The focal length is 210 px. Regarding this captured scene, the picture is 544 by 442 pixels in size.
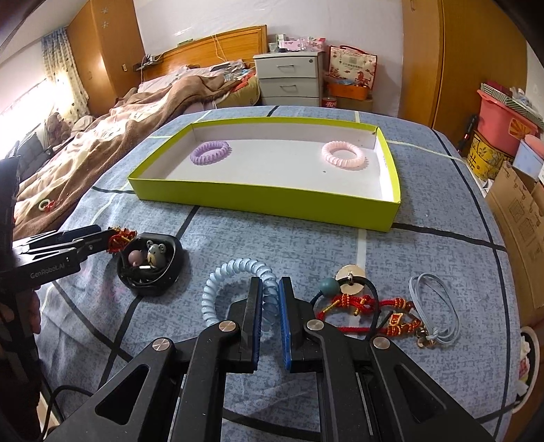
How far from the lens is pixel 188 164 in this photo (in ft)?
0.860

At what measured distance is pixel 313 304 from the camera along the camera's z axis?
0.403 ft

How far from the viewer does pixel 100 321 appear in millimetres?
120

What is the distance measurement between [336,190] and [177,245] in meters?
0.148

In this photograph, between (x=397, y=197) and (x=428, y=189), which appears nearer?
(x=397, y=197)

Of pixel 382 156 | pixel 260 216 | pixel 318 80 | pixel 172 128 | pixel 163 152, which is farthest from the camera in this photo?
pixel 318 80

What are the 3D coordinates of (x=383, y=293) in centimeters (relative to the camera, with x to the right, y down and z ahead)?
(7.6, 4.8, 12.5)

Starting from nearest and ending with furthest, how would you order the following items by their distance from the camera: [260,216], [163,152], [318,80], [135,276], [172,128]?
[135,276] < [260,216] < [163,152] < [172,128] < [318,80]

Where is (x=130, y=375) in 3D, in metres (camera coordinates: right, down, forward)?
(-0.043, 0.046, 0.042)

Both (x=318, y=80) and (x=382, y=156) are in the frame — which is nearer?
(x=382, y=156)

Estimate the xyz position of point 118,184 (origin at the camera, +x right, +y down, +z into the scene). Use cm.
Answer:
(-23.4, -5.8, 26.3)

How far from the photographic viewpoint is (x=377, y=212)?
0.145m

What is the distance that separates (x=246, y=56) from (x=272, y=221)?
69.10 inches

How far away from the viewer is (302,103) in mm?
1211

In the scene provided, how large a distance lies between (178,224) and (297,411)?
0.180 metres

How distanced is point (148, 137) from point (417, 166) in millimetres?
481

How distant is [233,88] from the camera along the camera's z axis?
42.23 inches

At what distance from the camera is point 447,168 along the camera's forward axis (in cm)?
21.1

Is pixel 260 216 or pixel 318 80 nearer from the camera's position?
pixel 260 216

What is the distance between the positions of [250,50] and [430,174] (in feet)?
5.615

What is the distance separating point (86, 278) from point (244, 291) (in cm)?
17.4

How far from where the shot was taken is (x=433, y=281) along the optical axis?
122 millimetres

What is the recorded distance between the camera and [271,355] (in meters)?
0.107
